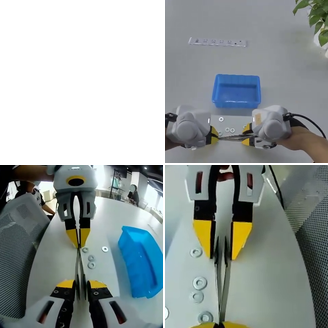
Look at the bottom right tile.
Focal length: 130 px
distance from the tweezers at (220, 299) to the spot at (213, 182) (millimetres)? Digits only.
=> 127
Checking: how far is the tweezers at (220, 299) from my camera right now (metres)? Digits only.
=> 0.130
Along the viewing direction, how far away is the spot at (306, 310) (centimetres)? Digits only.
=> 13.4
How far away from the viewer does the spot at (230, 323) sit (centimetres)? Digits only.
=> 10.2
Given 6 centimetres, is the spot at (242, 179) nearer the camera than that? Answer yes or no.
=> No.
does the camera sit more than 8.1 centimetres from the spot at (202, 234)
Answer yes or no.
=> Yes.
